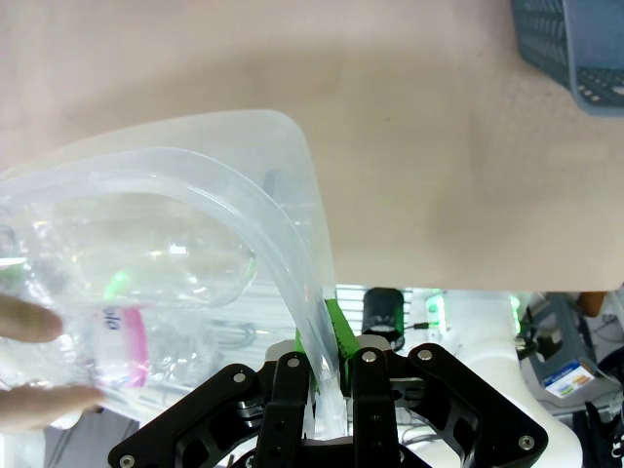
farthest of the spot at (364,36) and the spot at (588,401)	the spot at (588,401)
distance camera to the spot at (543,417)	38 cm
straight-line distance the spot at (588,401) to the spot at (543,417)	246 cm
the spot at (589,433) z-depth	163 cm
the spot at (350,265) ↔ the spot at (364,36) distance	27 cm
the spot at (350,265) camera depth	44 cm
